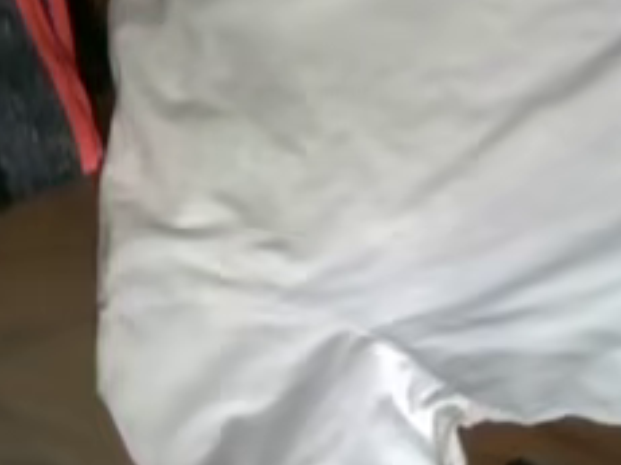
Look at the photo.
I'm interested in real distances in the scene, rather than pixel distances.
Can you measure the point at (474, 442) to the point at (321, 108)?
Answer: Around 19.1 centimeters, point to point.
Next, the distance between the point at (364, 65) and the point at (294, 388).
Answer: About 17.3 centimeters apart.
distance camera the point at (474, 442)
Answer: That's 48.3 centimeters.
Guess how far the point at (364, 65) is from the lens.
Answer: It's about 47.4 centimeters away.
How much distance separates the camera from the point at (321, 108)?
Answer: That's 46.9 centimeters.
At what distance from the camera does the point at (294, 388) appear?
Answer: The point at (294, 388) sits about 46.3 centimeters away.
